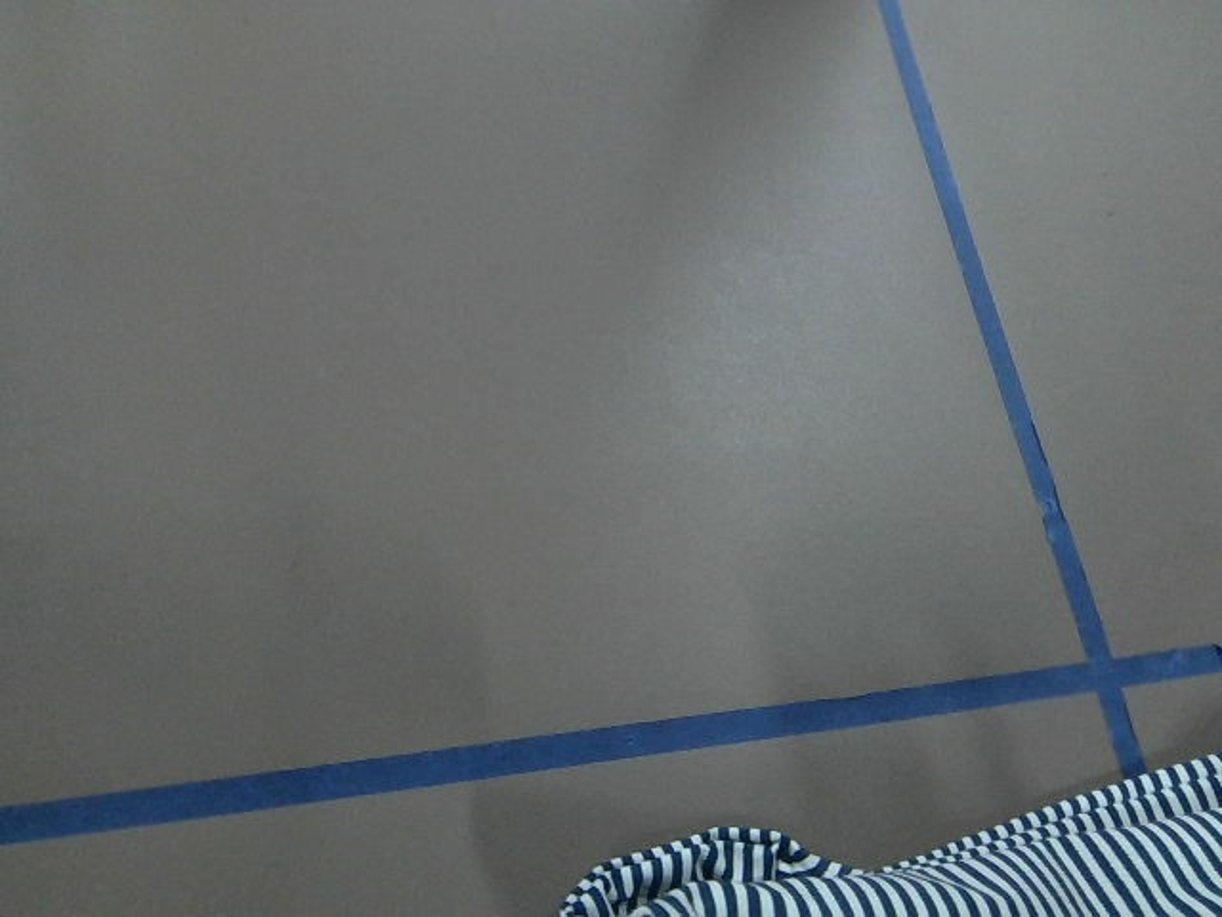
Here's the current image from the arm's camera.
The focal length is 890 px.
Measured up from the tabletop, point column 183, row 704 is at 0.0 centimetres.
